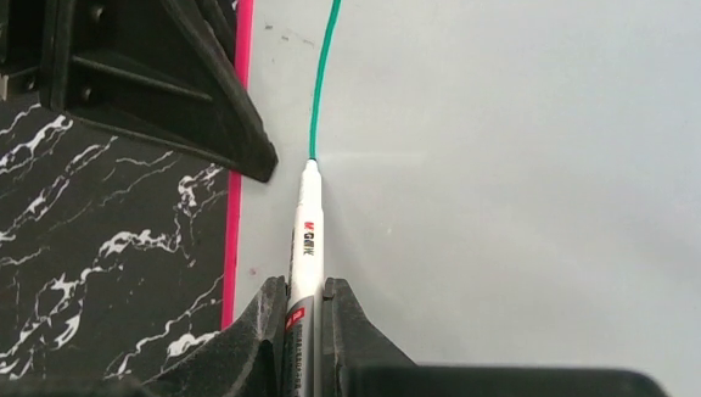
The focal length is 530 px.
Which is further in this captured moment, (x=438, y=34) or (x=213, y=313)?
(x=213, y=313)

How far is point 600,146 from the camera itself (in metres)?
0.156

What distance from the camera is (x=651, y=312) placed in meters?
0.170

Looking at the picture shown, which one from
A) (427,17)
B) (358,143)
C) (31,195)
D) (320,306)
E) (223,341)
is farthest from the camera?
(31,195)

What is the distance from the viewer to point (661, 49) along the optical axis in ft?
0.466

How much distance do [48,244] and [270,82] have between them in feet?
1.060

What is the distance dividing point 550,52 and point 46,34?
158 mm

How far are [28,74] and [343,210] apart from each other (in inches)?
4.59

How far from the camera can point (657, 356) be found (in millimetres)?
174

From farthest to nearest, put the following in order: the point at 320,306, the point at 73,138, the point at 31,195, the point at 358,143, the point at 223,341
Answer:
the point at 73,138
the point at 31,195
the point at 358,143
the point at 320,306
the point at 223,341

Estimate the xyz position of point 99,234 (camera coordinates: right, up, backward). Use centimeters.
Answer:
(-20.3, -2.9, -41.8)

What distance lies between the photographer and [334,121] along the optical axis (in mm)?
184

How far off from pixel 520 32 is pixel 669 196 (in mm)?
64

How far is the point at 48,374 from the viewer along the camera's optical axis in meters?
0.359

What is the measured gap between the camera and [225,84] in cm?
18.6

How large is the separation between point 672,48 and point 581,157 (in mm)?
36

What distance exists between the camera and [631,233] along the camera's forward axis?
163mm

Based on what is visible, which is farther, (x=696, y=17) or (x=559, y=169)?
(x=559, y=169)

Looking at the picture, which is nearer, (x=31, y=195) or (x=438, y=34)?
(x=438, y=34)

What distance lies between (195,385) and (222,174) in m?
0.382

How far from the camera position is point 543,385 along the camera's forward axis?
0.034 metres

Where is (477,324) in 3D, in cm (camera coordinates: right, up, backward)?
(4.6, -4.6, -19.1)

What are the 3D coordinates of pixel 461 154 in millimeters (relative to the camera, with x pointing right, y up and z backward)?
(35, 14, -171)
